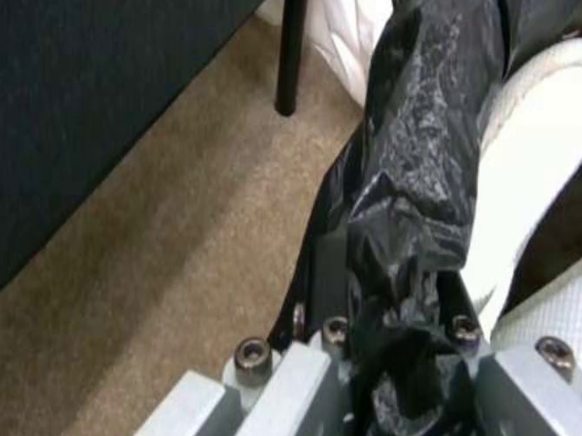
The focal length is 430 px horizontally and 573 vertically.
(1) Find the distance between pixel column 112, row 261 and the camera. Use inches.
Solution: roughly 16.8 in
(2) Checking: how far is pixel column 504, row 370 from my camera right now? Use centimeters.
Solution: roughly 7.8 cm
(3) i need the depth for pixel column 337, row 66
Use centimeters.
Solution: roughly 53.0 cm
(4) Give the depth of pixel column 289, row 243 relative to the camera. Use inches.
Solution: roughly 18.1 in
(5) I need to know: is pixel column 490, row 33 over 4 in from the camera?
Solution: yes
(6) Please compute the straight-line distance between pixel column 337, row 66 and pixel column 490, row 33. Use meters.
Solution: roughly 0.415 m
